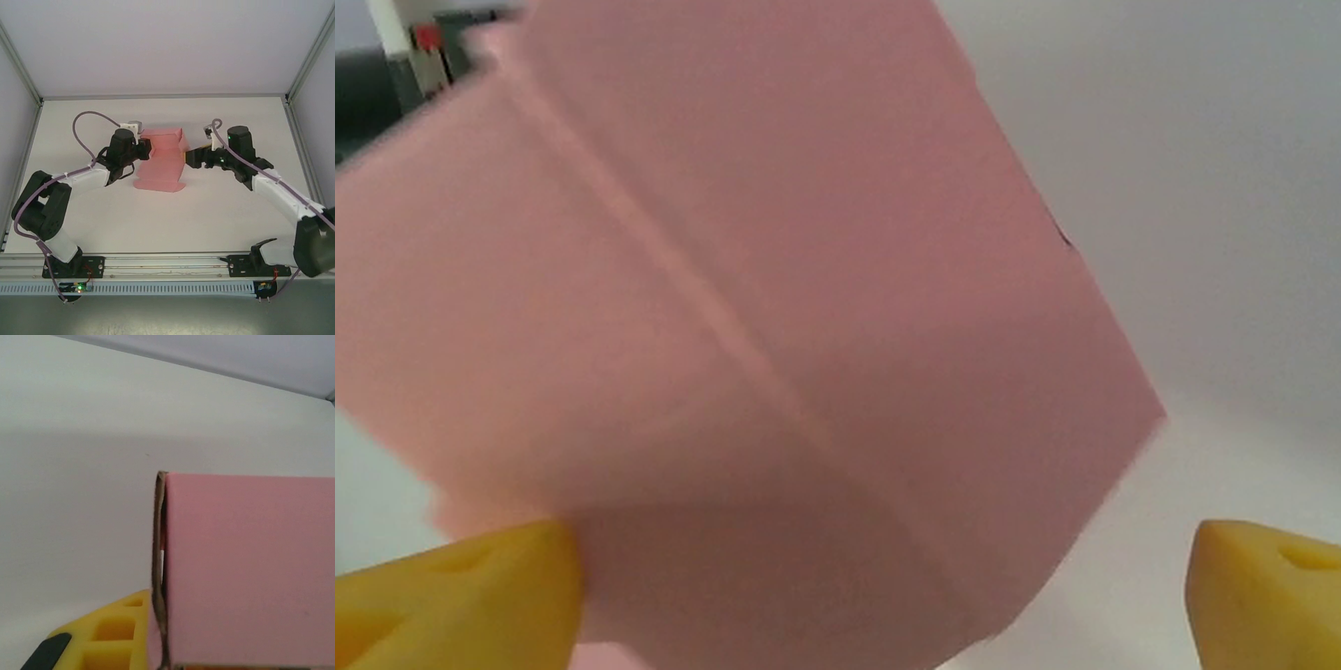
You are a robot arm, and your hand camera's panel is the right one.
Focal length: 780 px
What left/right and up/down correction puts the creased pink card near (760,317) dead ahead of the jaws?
Relative to where the gripper currently aims, the creased pink card near (760,317) lies 1.5 cm left and 2.7 cm up.
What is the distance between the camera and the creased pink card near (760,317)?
The depth of the creased pink card near (760,317) is 9.1 cm.
